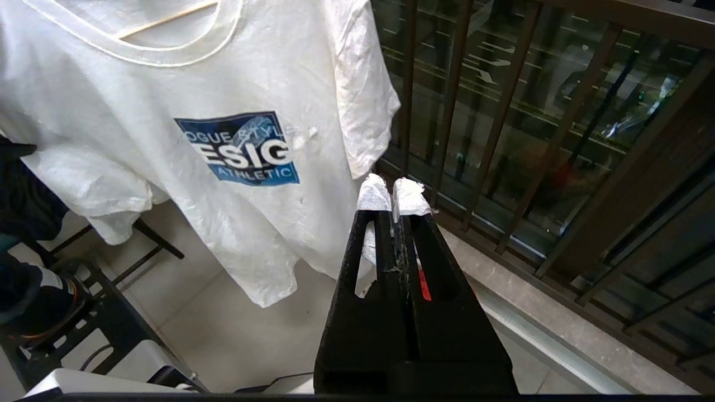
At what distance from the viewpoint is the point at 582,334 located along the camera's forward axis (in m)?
1.019

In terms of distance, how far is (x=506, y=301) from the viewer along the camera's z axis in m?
1.119

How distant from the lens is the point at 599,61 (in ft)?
1.955

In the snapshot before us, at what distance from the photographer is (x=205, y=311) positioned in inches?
56.18

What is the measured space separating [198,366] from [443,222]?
1034 mm

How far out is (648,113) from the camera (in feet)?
2.020

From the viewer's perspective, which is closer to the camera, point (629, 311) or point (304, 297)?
point (629, 311)

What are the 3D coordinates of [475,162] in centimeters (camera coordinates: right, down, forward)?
(33.1, -10.6, 100.3)

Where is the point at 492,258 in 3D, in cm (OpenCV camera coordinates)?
(44.2, 19.1, 116.6)

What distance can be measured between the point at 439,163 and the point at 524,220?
297 mm

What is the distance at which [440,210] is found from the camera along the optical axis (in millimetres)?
1268

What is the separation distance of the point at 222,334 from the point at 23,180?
2.638ft

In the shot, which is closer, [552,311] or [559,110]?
[559,110]

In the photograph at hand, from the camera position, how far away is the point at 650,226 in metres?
0.757

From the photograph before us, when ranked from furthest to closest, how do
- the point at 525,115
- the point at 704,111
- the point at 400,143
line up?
1. the point at 400,143
2. the point at 525,115
3. the point at 704,111

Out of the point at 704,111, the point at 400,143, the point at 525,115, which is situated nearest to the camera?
the point at 704,111

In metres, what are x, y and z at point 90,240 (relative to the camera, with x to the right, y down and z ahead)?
(-1.162, 0.177, 1.555)

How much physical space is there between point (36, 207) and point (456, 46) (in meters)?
1.218

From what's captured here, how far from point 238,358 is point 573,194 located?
3.999ft

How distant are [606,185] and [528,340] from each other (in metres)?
0.747

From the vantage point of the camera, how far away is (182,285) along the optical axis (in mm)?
1492

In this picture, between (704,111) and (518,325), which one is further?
(518,325)

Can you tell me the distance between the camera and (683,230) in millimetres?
690
